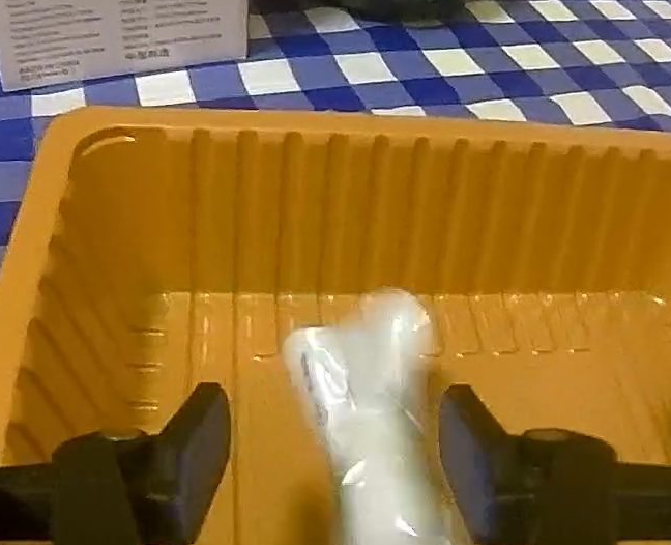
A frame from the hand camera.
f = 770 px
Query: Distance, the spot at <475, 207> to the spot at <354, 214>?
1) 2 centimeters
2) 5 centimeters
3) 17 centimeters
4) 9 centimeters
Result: 2
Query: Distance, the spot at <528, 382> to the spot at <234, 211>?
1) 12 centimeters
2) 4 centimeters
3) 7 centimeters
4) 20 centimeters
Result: 1
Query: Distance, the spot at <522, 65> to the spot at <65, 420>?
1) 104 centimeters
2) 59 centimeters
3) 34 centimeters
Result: 3
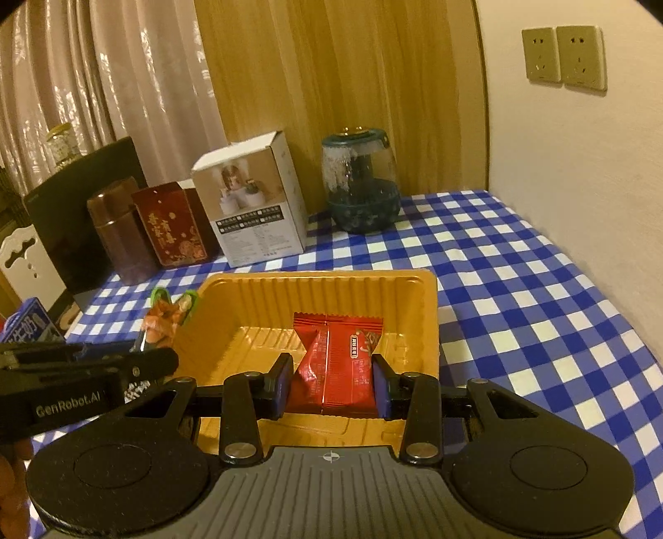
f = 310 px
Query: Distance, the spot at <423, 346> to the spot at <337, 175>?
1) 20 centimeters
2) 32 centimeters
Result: 2
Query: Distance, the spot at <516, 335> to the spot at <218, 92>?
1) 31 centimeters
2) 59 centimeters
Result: 2
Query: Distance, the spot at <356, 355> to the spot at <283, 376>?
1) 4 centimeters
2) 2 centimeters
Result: 1
